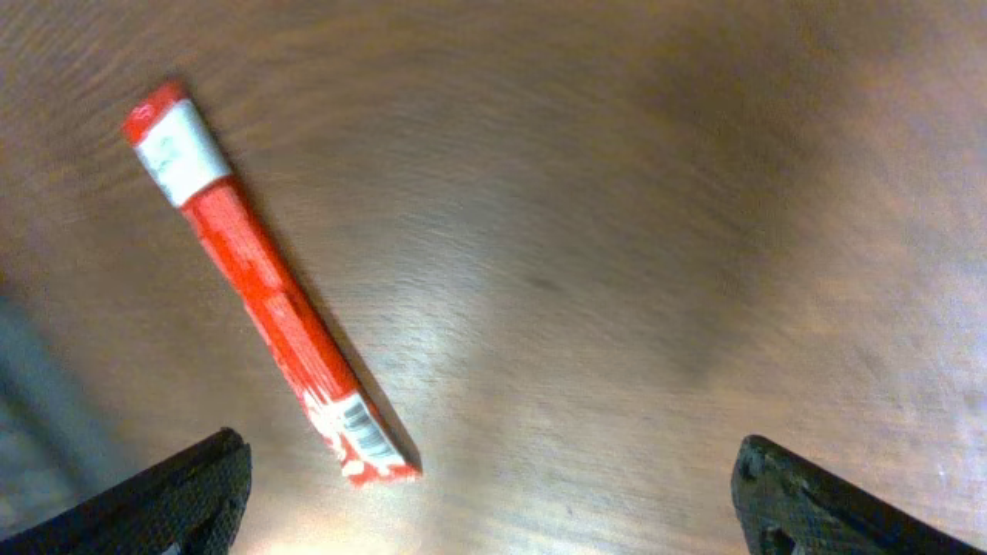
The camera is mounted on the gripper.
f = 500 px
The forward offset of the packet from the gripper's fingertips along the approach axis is 0.08 m.
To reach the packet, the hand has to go left.
